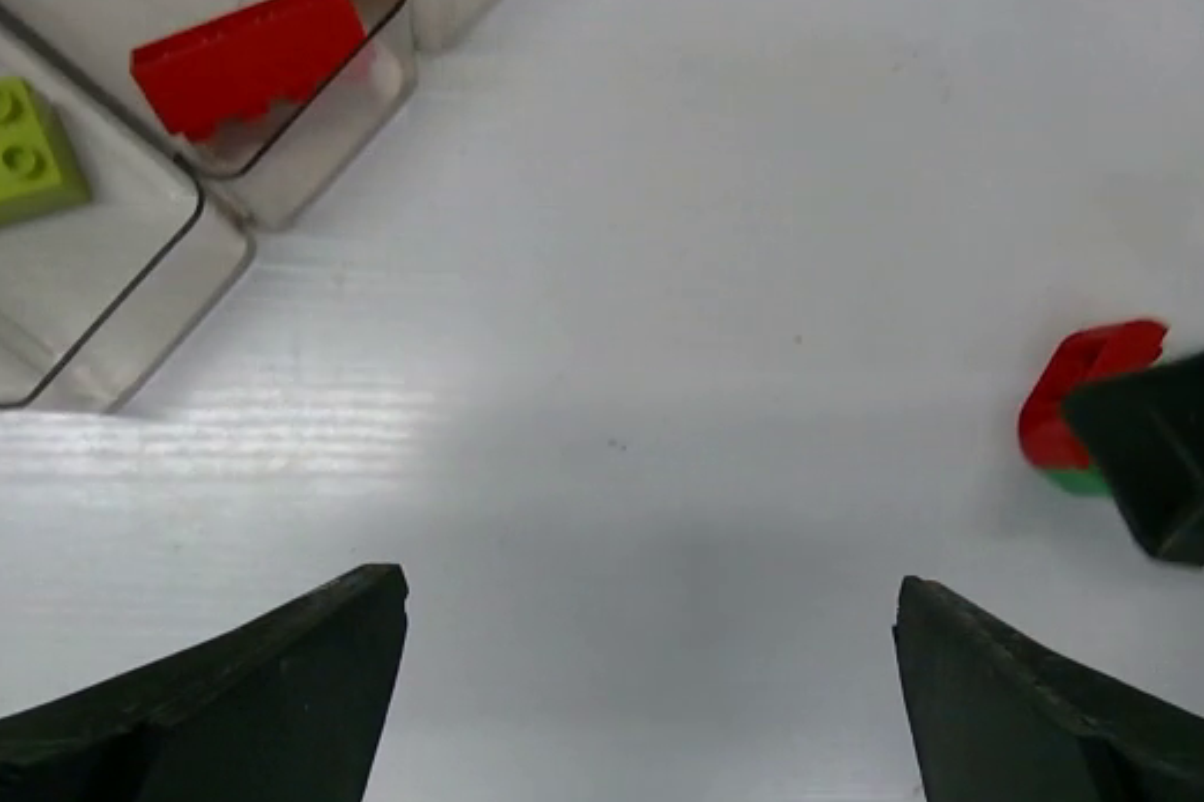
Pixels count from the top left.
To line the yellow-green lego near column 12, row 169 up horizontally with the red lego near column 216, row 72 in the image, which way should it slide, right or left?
right
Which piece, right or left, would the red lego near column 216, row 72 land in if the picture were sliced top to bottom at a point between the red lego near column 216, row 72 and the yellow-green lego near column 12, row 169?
right
